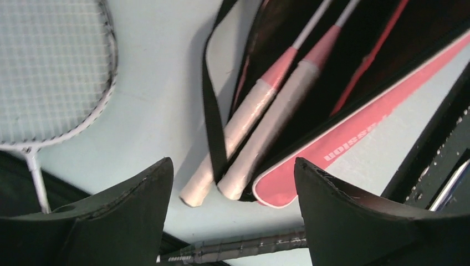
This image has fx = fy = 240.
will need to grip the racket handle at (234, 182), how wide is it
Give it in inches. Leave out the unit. 0.9
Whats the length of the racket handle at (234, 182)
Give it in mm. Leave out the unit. 170
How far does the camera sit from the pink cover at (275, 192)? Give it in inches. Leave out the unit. 10.5
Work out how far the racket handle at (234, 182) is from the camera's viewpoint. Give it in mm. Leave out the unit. 262
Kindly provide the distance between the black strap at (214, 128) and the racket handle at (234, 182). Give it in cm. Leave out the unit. 6.4
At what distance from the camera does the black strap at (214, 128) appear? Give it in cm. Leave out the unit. 27.0
